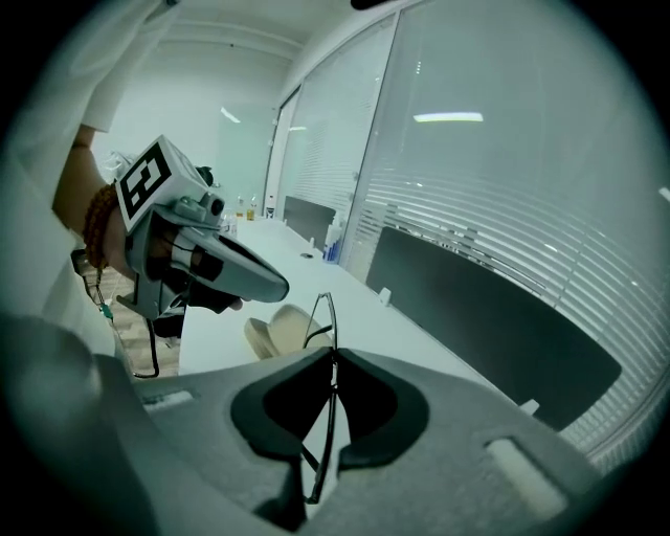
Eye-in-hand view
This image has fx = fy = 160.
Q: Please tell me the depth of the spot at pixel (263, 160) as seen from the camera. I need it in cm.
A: I'd say 189.2 centimeters.
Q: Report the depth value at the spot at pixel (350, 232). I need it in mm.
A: 711 millimeters from the camera.
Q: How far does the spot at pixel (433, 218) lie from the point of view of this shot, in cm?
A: 42.6 centimeters.
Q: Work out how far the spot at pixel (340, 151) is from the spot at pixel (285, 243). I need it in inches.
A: About 23.1 inches apart.
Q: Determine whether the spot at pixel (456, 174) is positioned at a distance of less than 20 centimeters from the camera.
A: no
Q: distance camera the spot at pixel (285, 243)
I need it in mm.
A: The depth is 885 millimeters.
